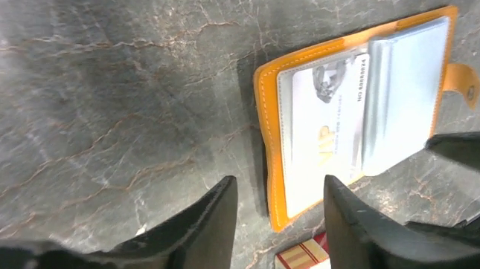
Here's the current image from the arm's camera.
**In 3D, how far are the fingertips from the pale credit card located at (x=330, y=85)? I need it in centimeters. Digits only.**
5.8

